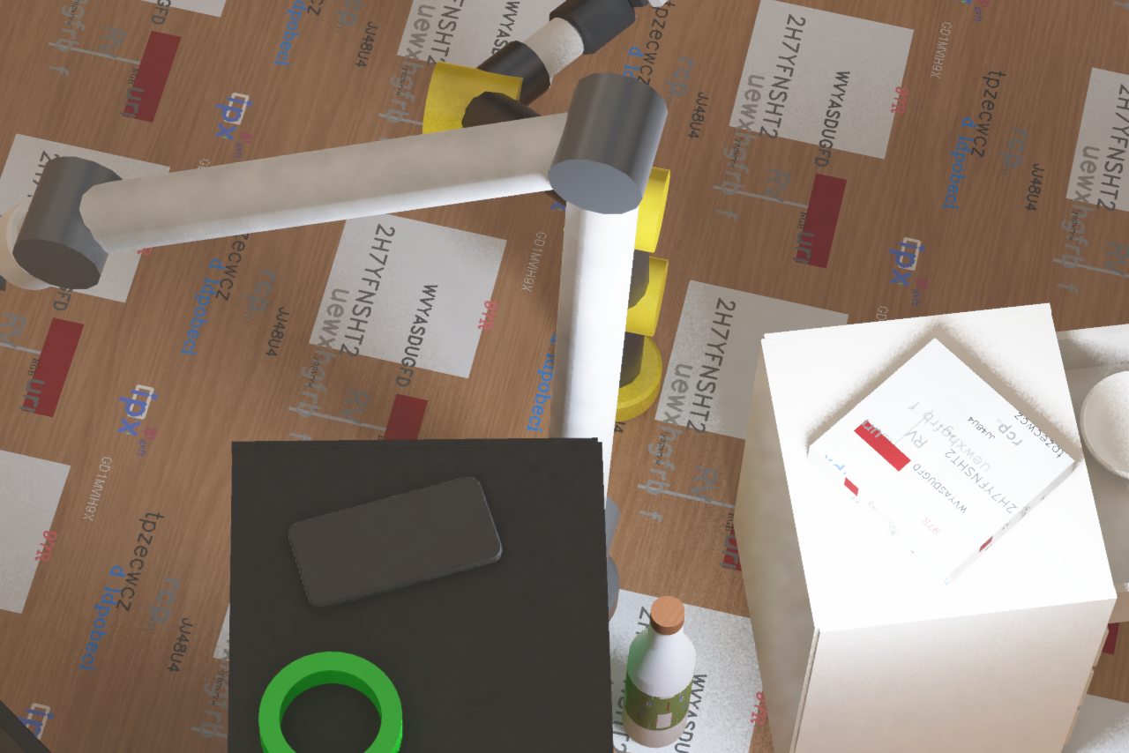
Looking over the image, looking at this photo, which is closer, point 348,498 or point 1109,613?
point 348,498

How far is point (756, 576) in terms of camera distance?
3.57m

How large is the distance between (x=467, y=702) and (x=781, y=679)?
2.034 feet

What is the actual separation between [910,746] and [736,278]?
55.4cm

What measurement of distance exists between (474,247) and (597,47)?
0.35 m

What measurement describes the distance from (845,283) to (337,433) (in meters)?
0.52

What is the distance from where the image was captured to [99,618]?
3618mm

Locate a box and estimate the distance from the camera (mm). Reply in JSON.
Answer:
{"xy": [940, 460], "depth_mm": 3291}

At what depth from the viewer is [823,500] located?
10.828 ft

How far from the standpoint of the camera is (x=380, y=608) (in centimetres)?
295.4

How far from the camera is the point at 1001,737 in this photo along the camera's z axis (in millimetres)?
3502

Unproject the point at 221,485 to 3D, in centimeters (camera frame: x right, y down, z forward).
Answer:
(-32.4, 10.3, 368.8)

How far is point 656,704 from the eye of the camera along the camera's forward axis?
11.441 feet

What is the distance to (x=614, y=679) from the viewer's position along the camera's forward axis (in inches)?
141.91

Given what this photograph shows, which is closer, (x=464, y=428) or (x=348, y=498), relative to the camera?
(x=348, y=498)

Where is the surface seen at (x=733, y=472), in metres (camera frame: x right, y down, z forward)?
(0.161, 0.091, 3.711)

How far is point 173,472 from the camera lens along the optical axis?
3.69 m

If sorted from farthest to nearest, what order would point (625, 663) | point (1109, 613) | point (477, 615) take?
point (625, 663)
point (1109, 613)
point (477, 615)
